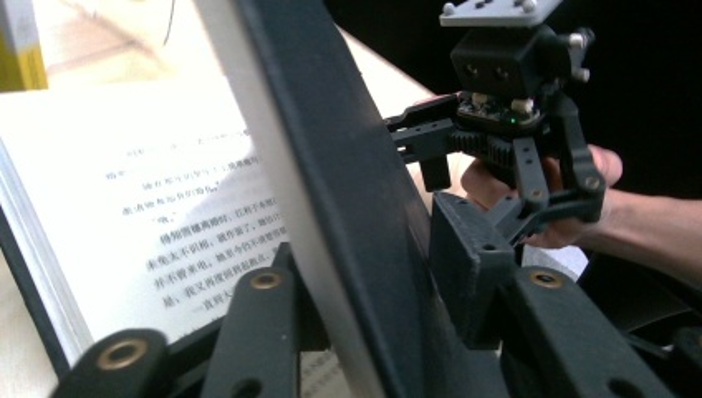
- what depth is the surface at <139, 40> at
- Around 28.3 cm.
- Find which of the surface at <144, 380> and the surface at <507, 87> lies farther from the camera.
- The surface at <507, 87>.
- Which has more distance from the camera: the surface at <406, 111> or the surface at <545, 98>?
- The surface at <406, 111>.
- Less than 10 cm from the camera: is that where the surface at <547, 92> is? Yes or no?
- No.
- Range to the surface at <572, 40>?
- Around 17.8 cm.
